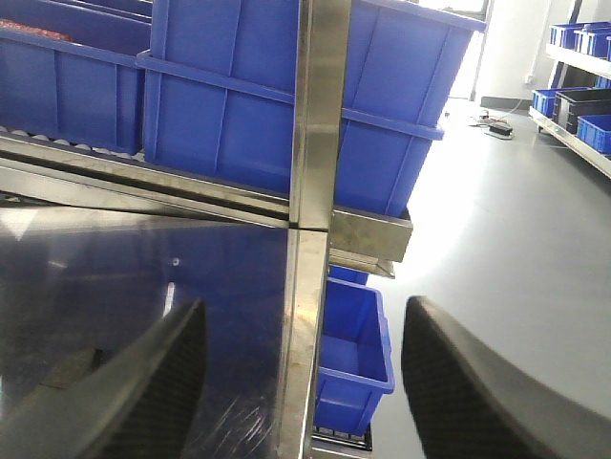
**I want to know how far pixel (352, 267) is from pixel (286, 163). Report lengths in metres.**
0.214 m

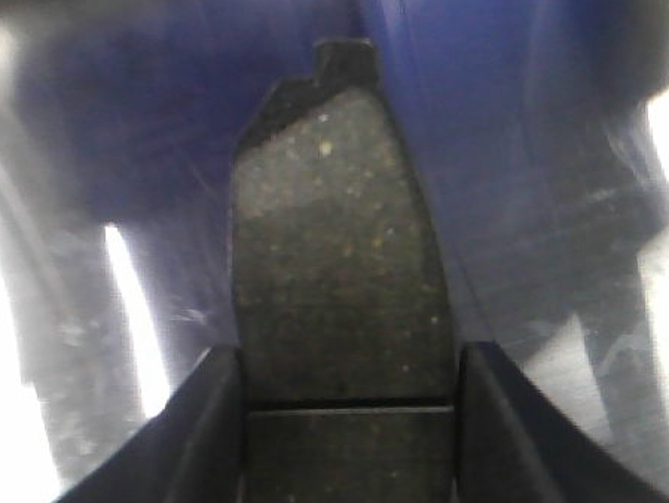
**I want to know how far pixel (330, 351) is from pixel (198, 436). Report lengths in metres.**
0.029 m

